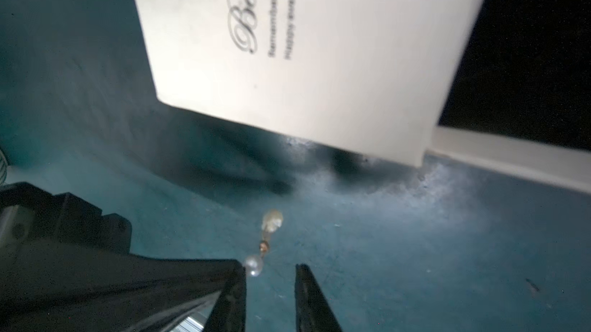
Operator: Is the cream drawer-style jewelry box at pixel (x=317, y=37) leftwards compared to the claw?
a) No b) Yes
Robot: a
